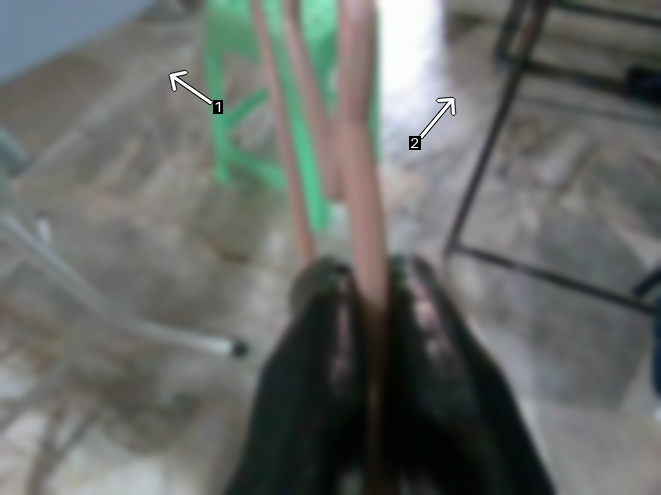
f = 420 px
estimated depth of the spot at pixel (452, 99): 49.9 inches
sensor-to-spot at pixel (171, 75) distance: 50.0 inches
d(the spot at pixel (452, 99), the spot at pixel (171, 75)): 33.9 inches
